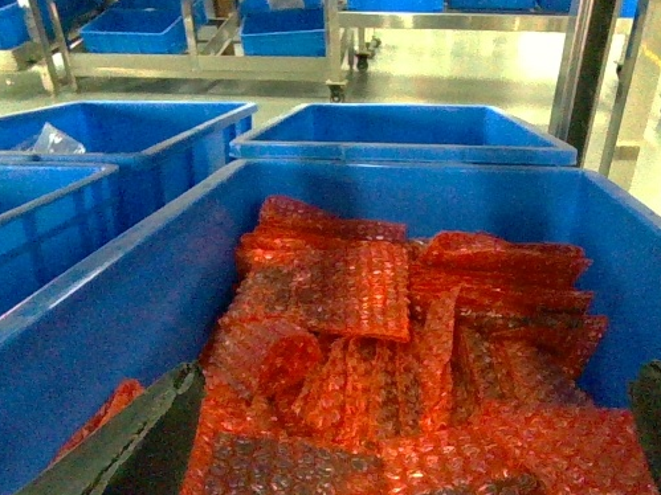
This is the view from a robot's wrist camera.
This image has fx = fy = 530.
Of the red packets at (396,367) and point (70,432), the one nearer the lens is point (70,432).
